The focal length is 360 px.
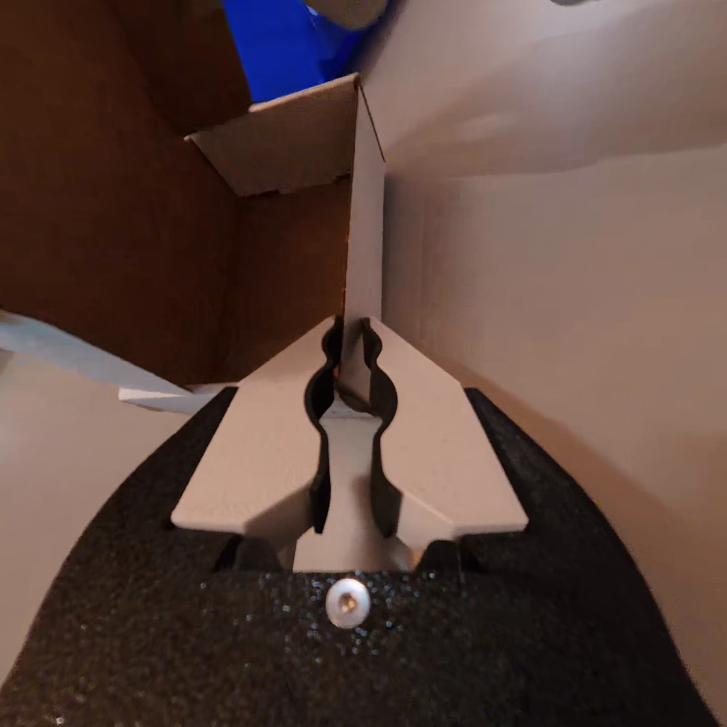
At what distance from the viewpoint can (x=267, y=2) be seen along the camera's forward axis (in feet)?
0.709

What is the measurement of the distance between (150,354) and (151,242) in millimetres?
50

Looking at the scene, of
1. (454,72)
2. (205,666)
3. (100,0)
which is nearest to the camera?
(205,666)

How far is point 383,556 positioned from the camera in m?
0.147

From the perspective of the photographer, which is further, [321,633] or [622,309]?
[622,309]

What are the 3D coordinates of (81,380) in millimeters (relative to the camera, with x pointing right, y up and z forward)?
(-211, -13, 259)

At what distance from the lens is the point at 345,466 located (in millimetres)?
165

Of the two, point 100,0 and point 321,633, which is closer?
point 321,633

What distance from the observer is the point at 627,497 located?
0.413 feet

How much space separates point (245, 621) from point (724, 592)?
0.462ft

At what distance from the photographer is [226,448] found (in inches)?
3.06

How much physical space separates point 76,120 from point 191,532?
0.475ft

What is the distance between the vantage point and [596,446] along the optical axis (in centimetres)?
13.4

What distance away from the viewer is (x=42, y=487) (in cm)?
23.4

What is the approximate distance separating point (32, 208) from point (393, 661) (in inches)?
5.84

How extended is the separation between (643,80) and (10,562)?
0.451 meters

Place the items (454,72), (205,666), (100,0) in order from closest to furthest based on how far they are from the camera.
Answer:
(205,666) → (100,0) → (454,72)

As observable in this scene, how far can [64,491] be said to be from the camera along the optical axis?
22.6 cm

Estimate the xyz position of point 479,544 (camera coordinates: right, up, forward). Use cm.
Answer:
(2.0, -3.1, 6.3)

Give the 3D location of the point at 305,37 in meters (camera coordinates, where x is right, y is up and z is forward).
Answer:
(-0.039, 0.215, 0.231)

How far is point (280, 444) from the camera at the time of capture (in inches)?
3.12

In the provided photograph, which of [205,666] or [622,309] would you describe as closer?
[205,666]

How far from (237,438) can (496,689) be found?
0.202ft
